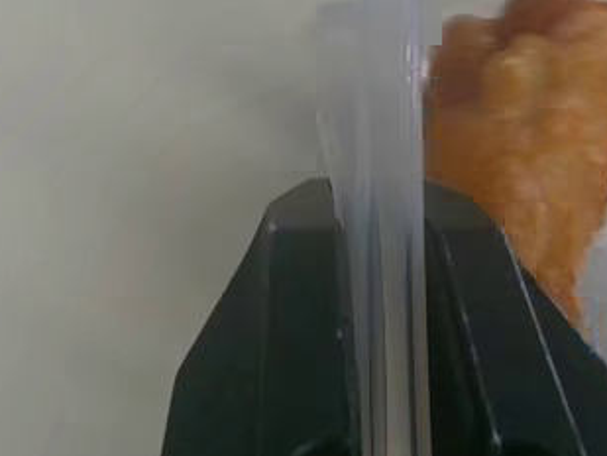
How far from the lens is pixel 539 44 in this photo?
0.382ft

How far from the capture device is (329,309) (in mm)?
68

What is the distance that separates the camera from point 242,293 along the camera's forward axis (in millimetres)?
71

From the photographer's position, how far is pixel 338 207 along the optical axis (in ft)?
0.263

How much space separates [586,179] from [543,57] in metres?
0.020

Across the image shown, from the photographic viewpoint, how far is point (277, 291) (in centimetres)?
7.0

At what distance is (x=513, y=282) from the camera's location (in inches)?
2.80

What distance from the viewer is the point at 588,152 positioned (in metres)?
0.110

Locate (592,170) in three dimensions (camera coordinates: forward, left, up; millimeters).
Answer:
(110, -42, 8)

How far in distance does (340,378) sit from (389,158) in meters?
0.030

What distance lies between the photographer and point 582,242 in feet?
0.362

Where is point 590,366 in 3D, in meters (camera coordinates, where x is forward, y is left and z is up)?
(0.065, -0.024, -0.011)

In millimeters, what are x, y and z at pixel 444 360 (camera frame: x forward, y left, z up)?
(69, -12, -11)

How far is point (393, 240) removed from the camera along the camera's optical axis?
0.079m

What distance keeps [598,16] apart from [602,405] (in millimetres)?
80
